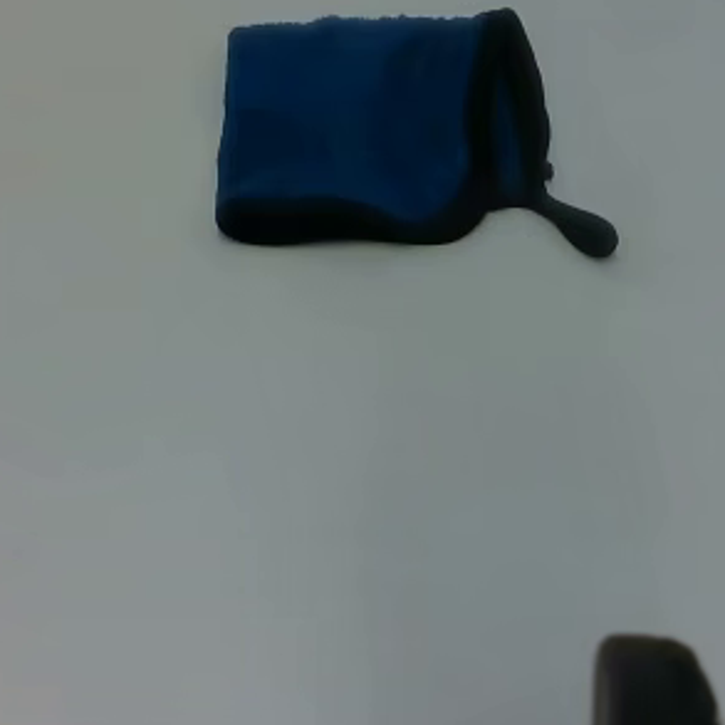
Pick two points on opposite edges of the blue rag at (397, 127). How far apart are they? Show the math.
True size ≈ 12.4 cm
Opposite edges: (226, 121), (548, 133)
Size in the image = √((548 - 226)² + (133 - 121)²) = 322 px
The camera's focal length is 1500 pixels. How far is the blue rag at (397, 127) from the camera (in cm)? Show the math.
Distance from the camera = focal length · true size / size in the image = 1500 · 12.4 / 322 = 57.8 cm
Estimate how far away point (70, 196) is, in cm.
57.9
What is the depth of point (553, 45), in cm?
61.9
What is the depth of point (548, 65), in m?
0.612
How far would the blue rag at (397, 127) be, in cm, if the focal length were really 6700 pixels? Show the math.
Distance from the camera = focal length · true size / size in the image = 6700 · 12.4 / 322 = 258.0 cm
